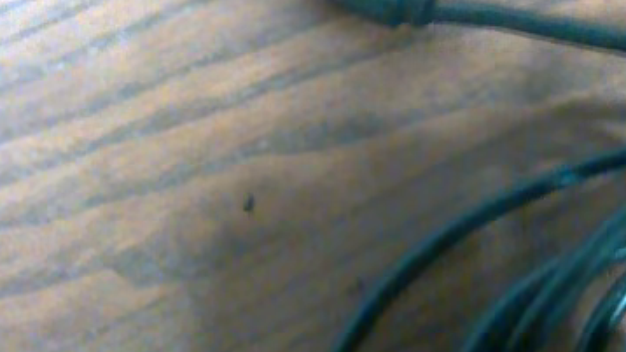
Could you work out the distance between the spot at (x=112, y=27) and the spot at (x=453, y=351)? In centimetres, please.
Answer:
about 11.0 cm
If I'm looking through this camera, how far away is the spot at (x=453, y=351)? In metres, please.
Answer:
about 0.110 m
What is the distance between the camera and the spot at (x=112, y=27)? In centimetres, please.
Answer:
about 14.6 cm
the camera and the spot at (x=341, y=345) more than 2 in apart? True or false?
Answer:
true
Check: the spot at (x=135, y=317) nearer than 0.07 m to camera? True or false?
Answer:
false
